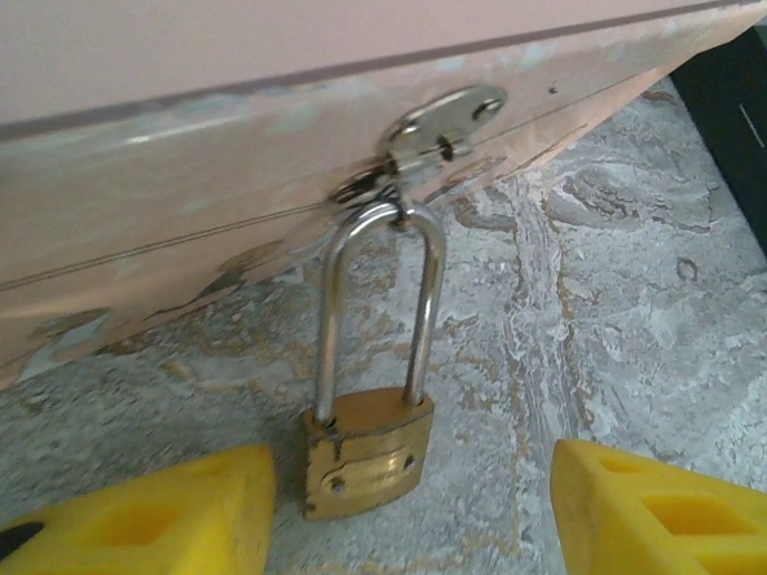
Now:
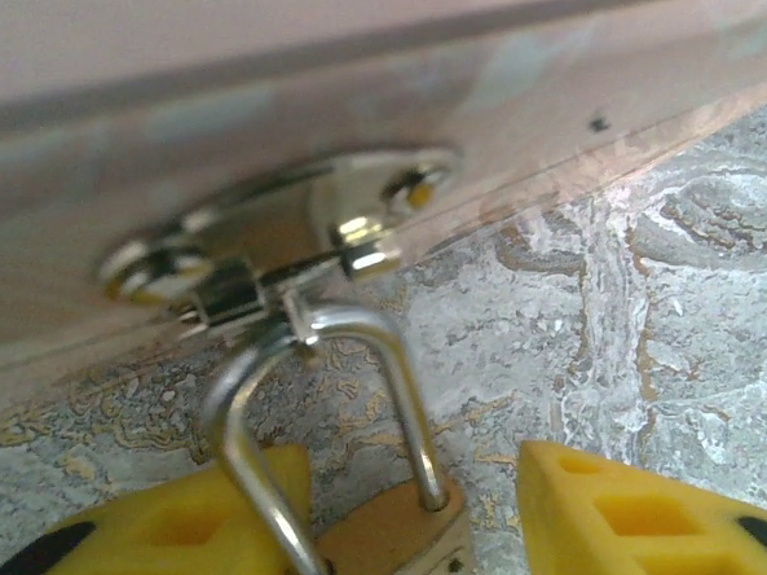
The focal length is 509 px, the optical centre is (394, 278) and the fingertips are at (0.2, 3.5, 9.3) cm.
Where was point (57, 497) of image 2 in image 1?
[165, 391]
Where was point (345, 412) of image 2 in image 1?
[363, 327]
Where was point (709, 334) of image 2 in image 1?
[603, 273]
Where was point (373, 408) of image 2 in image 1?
[382, 325]
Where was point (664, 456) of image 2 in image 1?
[582, 357]
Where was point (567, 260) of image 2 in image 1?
[503, 221]
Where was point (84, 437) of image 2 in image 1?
[179, 347]
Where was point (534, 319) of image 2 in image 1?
[486, 262]
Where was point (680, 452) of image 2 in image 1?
[593, 354]
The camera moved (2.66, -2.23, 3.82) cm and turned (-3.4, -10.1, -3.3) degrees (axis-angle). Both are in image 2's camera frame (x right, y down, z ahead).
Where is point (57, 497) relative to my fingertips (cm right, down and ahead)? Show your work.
Match in image 1: (165, 391)
Lens distortion: small
With the camera's turn undone = (165, 391) rotated by (3.4, 10.1, 3.3) degrees = (263, 344)
Disparity in x = 263 - 57 = 206 px
Pixels from centre = 263 - 394 = -131 px
Depth = (focal length * move right - pixels from centre * move ahead) / disparity = (509 * 2.66 - (-131) * 3.82) / 206 = (1353.94 - (-500.42)) / 206 = 1854.36 / 206 = 9.0 cm
Right of the camera = (x - centre x) * depth / focal length = (57 - 394) * 9.0 / 509 = -6.0 cm
Down from the camera = (y - centre y) * depth / focal length = (497 - 278) * 9.0 / 509 = 3.9 cm
Offset = (right, down, depth) - fingertips = (-6.0, 3.9, 9.0) - (0.2, 3.5, 9.3) = (-6.2, 0.4, -0.3) cm
Between the fingers? no
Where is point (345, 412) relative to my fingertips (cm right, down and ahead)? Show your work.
Match in image 1: (363, 327)
Lens distortion: small
With the camera's turn undone = (363, 327) rotated by (3.4, 10.1, 3.3) degrees = (451, 297)
Disparity in y = 297 - 412 = -115 px
Pixels from centre = 297 - 278 = 19 px
Depth = (focal length * move down - pixels from centre * move ahead) / disparity = (509 * (-2.23) - 19 * 3.82) / (-115) = (-1135.07 - 72.58) / (-115) = -1207.65 / (-115) = 10.5 cm
Right of the camera = (x - centre x) * depth / focal length = (345 - 394) * 10.5 / 509 = -1.0 cm
Down from the camera = (y - centre y) * depth / focal length = (412 - 278) * 10.5 / 509 = 2.8 cm
Offset = (right, down, depth) - fingertips = (-1.0, 2.8, 10.5) - (0.2, 3.5, 9.3) = (-1.2, -0.7, 1.2) cm
Between the fingers? maybe
